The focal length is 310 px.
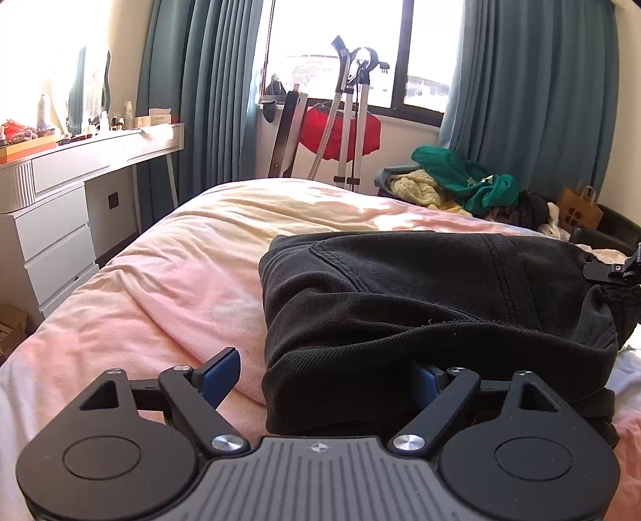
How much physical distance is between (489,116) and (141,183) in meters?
2.172

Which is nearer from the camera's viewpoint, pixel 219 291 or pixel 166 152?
pixel 219 291

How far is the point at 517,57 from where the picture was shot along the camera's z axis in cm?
125.9

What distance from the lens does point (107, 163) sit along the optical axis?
1.048 metres

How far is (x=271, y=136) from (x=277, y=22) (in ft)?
2.803

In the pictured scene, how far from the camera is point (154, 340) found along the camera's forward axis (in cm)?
22.8

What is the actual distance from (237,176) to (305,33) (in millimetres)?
1058

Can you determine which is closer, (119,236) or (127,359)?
(127,359)

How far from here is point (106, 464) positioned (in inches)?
1.66

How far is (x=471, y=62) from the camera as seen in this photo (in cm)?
131.6

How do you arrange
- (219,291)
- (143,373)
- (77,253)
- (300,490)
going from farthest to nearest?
(77,253) > (219,291) > (143,373) > (300,490)

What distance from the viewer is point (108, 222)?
157.1 cm

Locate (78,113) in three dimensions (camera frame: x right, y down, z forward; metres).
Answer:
(-1.195, -0.759, 1.061)

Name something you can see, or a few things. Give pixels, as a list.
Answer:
- black pants (433,305)

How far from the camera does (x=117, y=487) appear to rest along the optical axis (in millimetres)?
37

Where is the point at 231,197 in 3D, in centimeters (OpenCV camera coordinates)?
(-17.3, -12.4, 58.0)

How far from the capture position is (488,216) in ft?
4.426

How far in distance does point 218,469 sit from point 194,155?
1.965 m
